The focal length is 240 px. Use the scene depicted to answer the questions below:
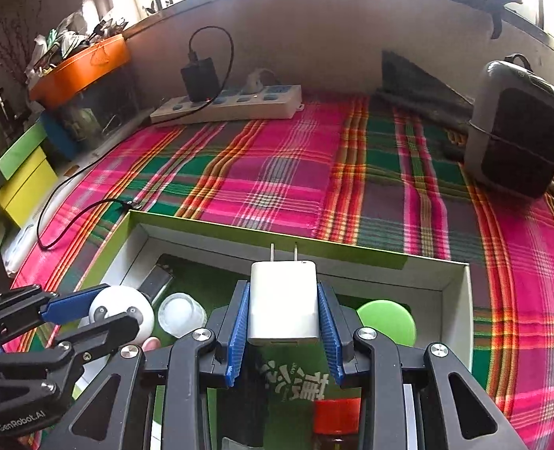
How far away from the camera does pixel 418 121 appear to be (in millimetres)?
271

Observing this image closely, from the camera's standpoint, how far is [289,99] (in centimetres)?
29.3

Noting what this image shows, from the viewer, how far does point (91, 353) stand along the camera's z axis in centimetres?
8.3

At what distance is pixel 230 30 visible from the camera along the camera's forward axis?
313 millimetres

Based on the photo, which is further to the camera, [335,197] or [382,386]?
[335,197]

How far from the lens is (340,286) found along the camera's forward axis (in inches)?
5.63

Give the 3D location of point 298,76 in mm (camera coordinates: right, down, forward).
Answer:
(34, -246, 349)

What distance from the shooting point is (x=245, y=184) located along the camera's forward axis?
22.6cm

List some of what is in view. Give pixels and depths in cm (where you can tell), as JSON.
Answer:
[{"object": "red-capped bottle", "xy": [336, 428], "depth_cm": 7.4}, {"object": "white charger", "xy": [283, 302], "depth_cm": 10.9}, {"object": "orange bin", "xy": [81, 68]}, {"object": "grey-black case", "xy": [516, 135]}]

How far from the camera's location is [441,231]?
162 millimetres

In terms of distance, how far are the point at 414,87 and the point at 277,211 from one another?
0.920 ft

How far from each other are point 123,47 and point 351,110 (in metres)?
0.50

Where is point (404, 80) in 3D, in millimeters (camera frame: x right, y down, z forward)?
(184, -211, 273)

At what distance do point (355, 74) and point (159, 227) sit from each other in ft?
1.14

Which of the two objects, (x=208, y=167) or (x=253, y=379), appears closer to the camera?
(x=253, y=379)

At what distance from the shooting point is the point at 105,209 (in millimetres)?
242

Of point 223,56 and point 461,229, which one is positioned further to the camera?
point 223,56

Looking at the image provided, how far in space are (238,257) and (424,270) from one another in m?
0.12
